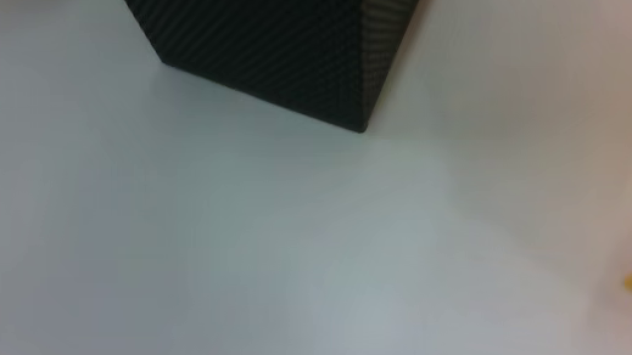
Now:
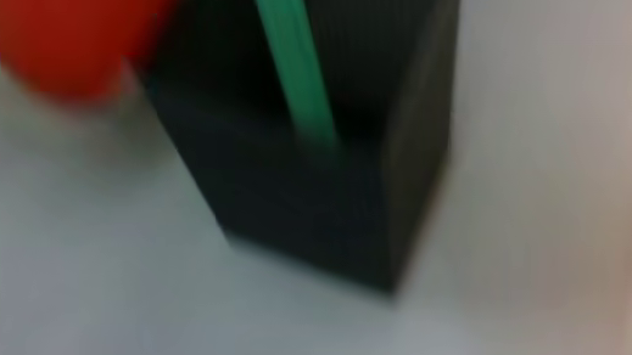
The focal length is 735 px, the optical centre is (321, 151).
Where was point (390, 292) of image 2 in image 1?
[360, 123]
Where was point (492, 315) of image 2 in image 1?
[478, 148]
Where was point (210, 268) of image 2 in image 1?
[145, 98]
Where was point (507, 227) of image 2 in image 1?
[499, 48]
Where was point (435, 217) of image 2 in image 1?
[414, 36]
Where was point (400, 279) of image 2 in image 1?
[371, 108]
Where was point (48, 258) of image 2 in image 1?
out of view
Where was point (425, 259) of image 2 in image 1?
[402, 86]
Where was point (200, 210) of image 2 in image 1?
[132, 32]
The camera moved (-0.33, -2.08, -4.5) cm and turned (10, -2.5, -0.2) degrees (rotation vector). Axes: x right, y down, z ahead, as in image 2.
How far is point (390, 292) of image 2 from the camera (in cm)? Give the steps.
In image 1: (360, 123)
Lens distortion: small
Without the rotation = (360, 123) rotated by (-10, 2.5, 0.2) degrees = (393, 252)
Disparity in y = 252 - 292 = -40 px
Pixels from centre = 252 - 151 = 101 px
Depth = (focal length * move down - pixels from centre * move ahead) / disparity = (735 * (-2.08) - 101 * (-4.5)) / (-40) = (-1528.8 - (-454.5)) / (-40) = -1074.3 / (-40) = 26.9 cm
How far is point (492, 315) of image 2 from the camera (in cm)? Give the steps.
In image 1: (478, 148)
Lens distortion: small
Without the rotation = (478, 148) rotated by (-10, 2.5, 0.2) degrees = (514, 279)
Disparity in y = 279 - 315 = -36 px
Pixels from centre = 279 - 151 = 128 px
Depth = (focal length * move down - pixels from centre * move ahead) / disparity = (735 * (-2.08) - 128 * (-4.5)) / (-36) = (-1528.8 - (-576)) / (-36) = -952.8 / (-36) = 26.5 cm
